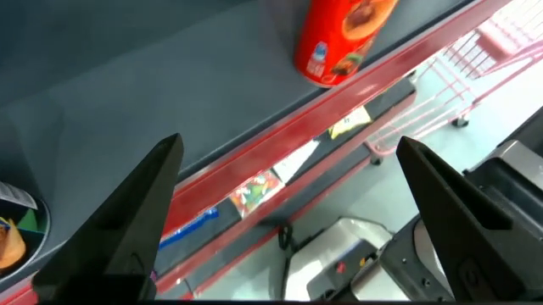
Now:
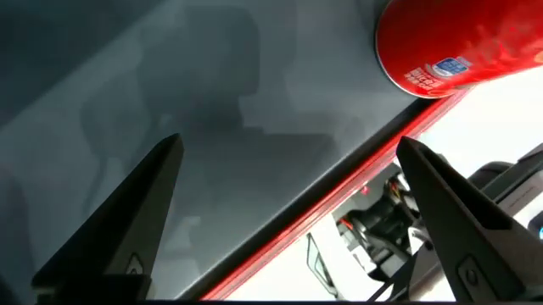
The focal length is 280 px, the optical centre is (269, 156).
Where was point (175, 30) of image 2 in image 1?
[182, 41]
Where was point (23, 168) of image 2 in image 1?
[67, 100]
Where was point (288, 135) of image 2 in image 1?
[242, 97]
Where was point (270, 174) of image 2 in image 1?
[228, 118]
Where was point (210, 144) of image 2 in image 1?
[192, 98]
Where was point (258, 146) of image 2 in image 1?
[222, 102]
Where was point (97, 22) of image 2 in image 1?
[138, 33]
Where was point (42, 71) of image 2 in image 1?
[98, 53]
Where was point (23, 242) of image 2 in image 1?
[51, 144]
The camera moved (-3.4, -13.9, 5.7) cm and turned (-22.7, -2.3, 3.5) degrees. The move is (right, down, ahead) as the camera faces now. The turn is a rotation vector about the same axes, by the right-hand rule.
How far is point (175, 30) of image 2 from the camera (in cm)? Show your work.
In image 1: (182, 41)
Lens distortion: small
With the camera's turn undone = (182, 41) rotated by (22.7, 2.3, -3.5) degrees = (158, -113)
Disparity in y = -113 − 30 = -143 px
Pixels from centre = -113 − 156 = -269 px
Depth = (focal length × move down − pixels from centre × move ahead) ÷ disparity = (280 × (-13.9) − (-269) × 5.7) ÷ (-143) = (-3892 − (-1533.3)) ÷ (-143) = -2358.7 ÷ (-143) = 16.5 cm
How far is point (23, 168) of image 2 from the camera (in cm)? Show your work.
In image 1: (67, 100)
Lens distortion: small
With the camera's turn undone = (67, 100) rotated by (22.7, 2.3, -3.5) degrees = (45, -13)
Disparity in y = -13 − 168 = -181 px
Pixels from centre = -13 − 156 = -169 px
Depth = (focal length × move down − pixels from centre × move ahead) ÷ disparity = (280 × (-13.9) − (-169) × 5.7) ÷ (-181) = (-3892 − (-963.3)) ÷ (-181) = -2928.7 ÷ (-181) = 16.2 cm
